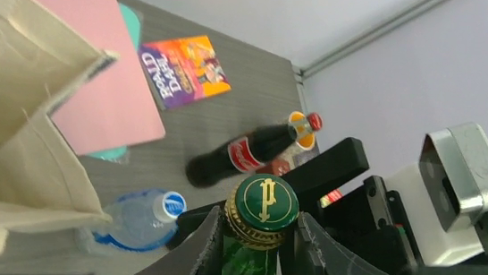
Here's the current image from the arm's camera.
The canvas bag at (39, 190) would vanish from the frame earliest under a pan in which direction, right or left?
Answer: right
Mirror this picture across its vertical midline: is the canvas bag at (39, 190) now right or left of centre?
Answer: right
